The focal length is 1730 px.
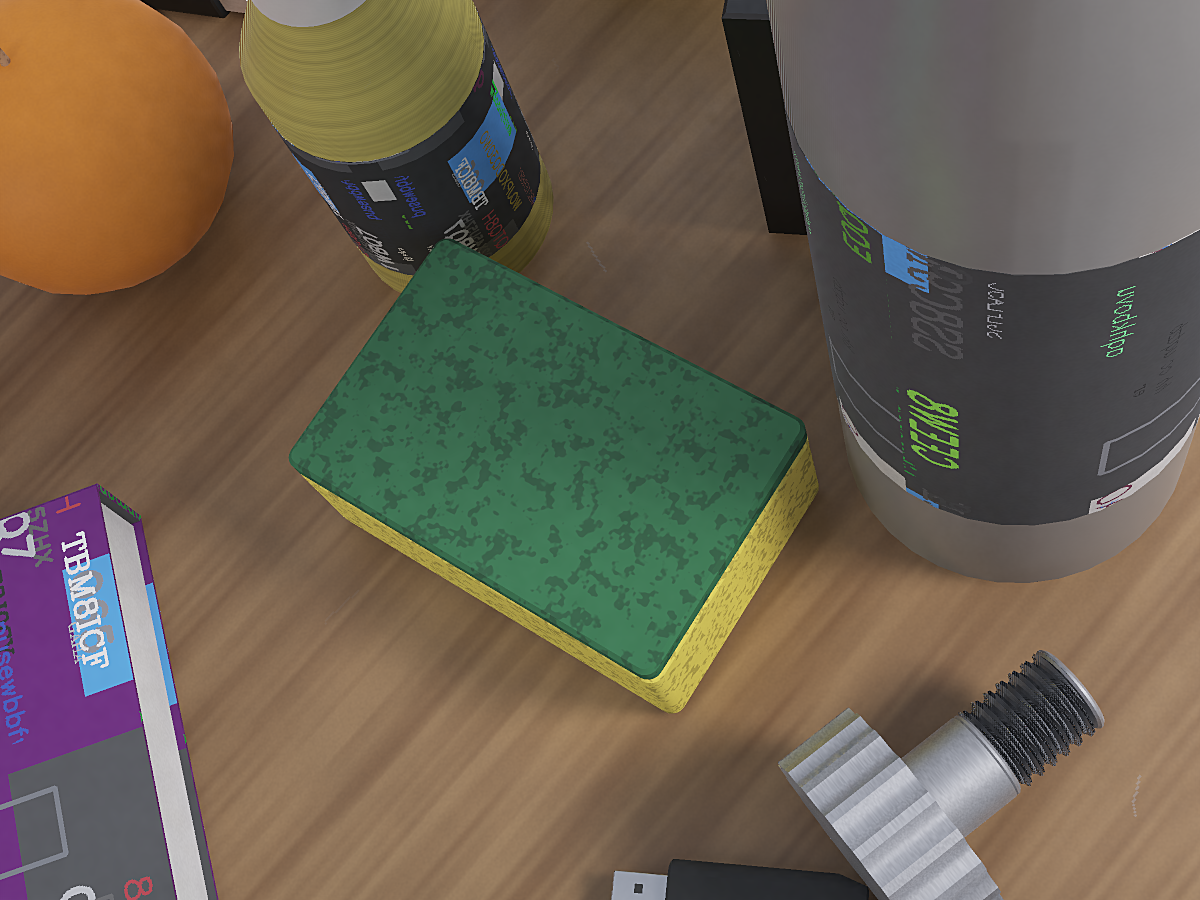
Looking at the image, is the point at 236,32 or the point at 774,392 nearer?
the point at 774,392

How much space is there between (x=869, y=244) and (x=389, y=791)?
0.192 meters

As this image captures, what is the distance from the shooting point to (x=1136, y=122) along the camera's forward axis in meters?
0.207

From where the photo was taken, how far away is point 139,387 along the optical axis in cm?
44.1

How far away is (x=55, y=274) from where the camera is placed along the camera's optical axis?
0.414 meters

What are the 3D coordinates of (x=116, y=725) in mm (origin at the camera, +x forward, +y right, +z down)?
(382, -107, 61)

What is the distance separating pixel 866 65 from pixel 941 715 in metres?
0.194

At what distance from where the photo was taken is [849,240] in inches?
10.31

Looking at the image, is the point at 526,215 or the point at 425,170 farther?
the point at 526,215

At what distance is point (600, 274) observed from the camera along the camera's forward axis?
1.401ft

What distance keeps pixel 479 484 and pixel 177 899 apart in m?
0.108

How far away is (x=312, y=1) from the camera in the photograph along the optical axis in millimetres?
335

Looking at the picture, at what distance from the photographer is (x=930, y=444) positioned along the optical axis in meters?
0.316

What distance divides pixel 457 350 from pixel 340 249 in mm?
76

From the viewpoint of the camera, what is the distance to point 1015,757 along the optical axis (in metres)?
0.338

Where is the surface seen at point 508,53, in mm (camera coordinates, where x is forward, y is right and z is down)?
(456, -24, -104)

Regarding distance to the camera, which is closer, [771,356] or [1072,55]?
[1072,55]

